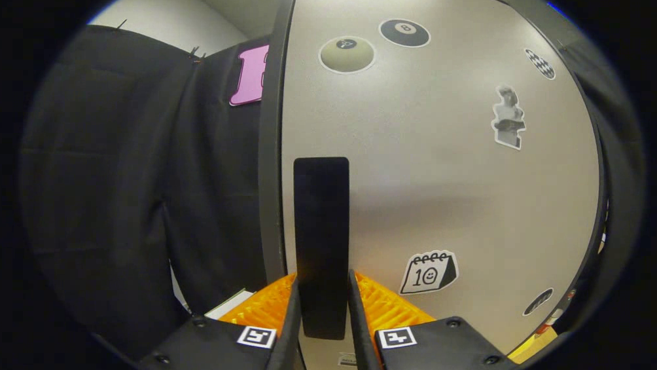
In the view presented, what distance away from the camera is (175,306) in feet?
2.044

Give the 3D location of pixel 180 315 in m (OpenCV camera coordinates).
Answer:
(-0.691, 0.689, 0.620)

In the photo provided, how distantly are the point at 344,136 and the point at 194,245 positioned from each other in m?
0.828

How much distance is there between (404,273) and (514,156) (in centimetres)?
13.5

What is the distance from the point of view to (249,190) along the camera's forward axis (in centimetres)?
62.6

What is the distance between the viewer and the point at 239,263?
63.8cm

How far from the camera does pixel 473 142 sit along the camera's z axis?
12.7cm

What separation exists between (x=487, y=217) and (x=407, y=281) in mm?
81

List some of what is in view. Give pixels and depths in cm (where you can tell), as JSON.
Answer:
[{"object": "tall black handle", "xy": [321, 232]}, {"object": "shoe cabinet door", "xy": [431, 167], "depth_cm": 13.3}]

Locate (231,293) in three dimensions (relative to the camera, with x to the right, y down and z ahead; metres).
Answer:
(-0.368, 0.465, 0.647)

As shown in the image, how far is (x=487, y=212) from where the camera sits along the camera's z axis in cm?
12.5

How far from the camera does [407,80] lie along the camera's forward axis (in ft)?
0.443

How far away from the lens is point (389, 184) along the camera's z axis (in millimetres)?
139

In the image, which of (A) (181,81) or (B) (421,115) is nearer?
(B) (421,115)

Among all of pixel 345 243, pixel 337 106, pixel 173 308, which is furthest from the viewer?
pixel 173 308

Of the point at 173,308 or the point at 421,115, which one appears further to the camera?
the point at 173,308

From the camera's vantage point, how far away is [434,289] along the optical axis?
133 mm

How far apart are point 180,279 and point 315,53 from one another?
1056 mm
